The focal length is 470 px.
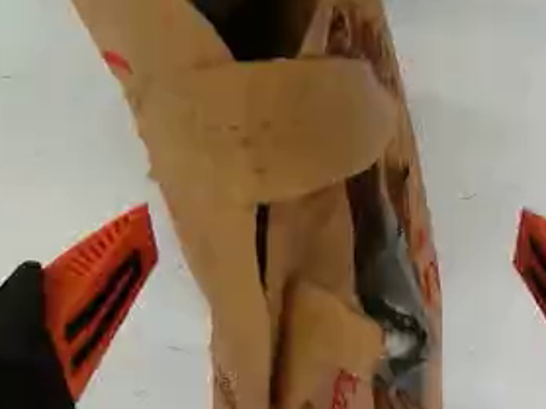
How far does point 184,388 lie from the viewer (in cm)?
47.2

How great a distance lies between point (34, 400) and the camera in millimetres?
129

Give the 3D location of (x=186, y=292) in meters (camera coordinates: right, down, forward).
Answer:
(-0.072, 0.074, 0.437)

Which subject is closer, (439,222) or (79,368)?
(79,368)

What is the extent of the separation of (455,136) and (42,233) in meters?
0.356

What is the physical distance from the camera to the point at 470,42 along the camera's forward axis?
1.076 ft

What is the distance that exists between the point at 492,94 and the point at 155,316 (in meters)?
0.344

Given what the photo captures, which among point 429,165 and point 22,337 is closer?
point 22,337

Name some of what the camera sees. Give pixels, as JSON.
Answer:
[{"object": "upright brown paper bag", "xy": [280, 128]}]

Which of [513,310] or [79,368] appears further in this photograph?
[513,310]

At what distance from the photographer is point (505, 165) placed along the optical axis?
14.14 inches

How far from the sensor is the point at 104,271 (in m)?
0.157

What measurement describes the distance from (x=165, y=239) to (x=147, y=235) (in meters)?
0.238

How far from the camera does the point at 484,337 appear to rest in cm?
41.7

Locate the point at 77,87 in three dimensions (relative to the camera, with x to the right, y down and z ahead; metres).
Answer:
(-0.154, -0.094, 0.383)

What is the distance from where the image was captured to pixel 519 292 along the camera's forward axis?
39.8cm

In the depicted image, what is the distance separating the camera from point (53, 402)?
136mm

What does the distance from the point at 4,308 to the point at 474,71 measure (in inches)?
12.86
